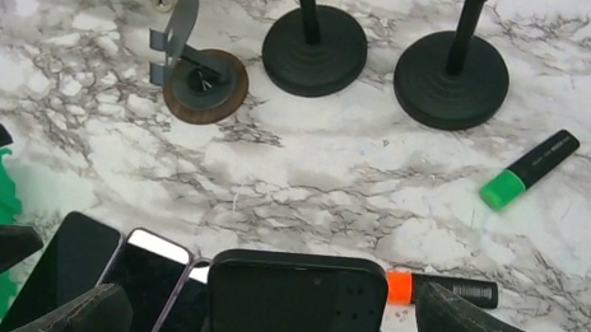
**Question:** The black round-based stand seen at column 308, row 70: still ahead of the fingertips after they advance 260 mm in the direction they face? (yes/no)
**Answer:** yes

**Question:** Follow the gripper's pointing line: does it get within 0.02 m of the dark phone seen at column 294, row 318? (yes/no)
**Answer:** no

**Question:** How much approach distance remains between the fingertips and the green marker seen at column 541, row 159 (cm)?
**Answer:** 26.2 cm

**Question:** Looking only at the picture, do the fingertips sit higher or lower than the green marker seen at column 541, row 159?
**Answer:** lower

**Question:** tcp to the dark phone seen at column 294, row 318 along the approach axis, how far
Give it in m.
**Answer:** 0.021 m

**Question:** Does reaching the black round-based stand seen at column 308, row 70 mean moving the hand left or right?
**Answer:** right

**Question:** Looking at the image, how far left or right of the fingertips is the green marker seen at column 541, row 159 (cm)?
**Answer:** right by 23.9 cm

